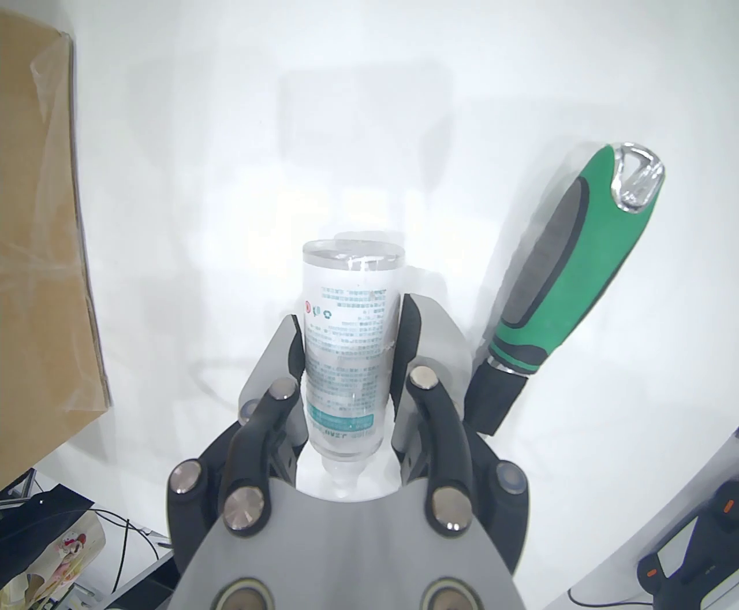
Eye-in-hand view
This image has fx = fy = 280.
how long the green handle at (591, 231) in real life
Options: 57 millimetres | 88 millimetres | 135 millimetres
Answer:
88 millimetres
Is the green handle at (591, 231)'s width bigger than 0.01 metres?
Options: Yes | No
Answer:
Yes
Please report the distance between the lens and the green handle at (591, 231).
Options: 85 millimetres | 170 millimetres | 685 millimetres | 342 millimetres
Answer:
85 millimetres
